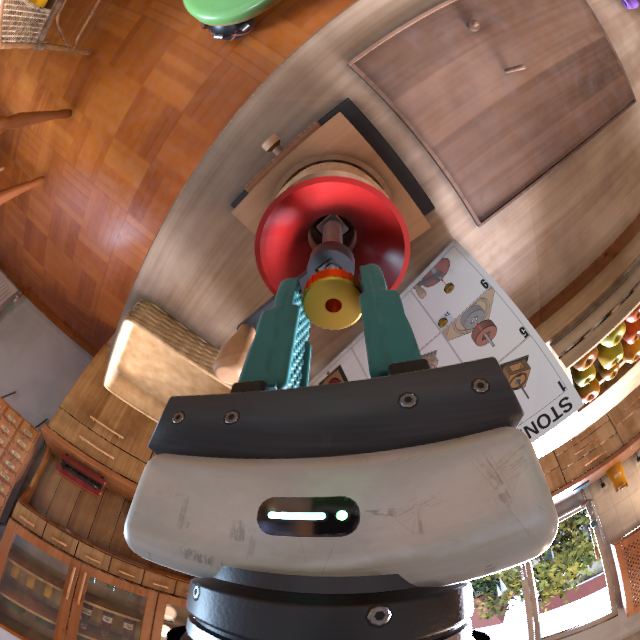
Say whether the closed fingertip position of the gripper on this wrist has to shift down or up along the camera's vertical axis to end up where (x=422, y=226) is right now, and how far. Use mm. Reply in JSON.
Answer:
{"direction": "up", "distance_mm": 91}

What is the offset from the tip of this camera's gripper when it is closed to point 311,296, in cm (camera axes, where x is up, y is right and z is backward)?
(-0.3, -1.2, 1.4)

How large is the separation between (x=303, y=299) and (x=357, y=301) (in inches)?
1.07

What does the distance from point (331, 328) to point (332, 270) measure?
0.032 meters

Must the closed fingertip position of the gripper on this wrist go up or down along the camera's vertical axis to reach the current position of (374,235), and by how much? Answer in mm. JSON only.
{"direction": "up", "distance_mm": 50}

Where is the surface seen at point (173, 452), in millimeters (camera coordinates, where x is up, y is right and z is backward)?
(-35, -38, -61)

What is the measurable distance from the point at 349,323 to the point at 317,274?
0.102 ft

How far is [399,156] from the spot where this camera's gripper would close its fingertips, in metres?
0.286

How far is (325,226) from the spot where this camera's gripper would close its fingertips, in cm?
10.7

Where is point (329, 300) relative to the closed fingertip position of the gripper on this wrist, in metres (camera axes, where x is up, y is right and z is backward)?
(-0.004, -0.002, 0.000)

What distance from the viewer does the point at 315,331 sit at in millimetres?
503

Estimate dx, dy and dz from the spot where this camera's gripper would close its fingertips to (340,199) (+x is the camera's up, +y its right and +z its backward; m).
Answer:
(0.071, 0.007, -0.034)

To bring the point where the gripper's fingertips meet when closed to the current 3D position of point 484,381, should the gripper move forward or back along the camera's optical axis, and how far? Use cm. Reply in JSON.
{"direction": "back", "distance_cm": 9.6}

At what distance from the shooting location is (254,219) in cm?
29.3

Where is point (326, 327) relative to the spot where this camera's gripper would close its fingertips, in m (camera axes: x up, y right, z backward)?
(-0.019, -0.004, 0.003)

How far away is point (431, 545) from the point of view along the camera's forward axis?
3.2 centimetres

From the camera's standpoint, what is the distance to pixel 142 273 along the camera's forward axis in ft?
1.447

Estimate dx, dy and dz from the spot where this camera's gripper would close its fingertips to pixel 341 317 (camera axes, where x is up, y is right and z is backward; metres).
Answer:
(-0.013, 0.004, 0.007)

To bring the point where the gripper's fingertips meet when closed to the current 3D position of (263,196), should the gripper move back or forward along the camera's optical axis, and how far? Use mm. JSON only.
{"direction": "forward", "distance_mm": 125}

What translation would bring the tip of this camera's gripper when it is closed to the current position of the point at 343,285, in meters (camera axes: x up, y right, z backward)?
(0.002, 0.004, 0.018)
